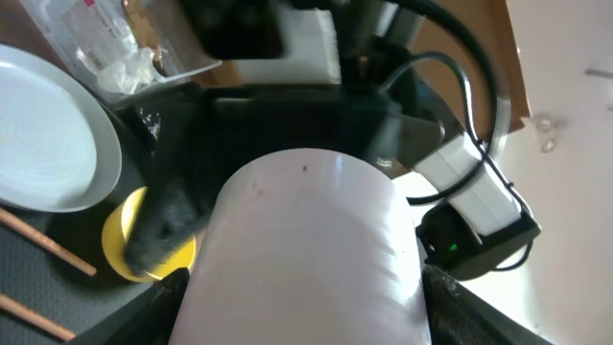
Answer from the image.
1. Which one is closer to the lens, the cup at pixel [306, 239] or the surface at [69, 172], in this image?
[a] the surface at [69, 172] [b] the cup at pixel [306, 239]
b
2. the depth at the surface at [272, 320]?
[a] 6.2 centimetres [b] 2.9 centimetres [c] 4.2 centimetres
a
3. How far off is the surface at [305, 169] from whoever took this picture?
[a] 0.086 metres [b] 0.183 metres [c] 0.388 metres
a
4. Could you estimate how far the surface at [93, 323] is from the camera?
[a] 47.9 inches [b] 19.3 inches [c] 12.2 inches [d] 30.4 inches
c
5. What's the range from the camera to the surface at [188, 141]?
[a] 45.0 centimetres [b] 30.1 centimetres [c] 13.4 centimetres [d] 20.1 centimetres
c
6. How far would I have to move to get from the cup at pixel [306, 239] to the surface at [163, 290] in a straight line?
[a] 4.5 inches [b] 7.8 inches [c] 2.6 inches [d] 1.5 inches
d
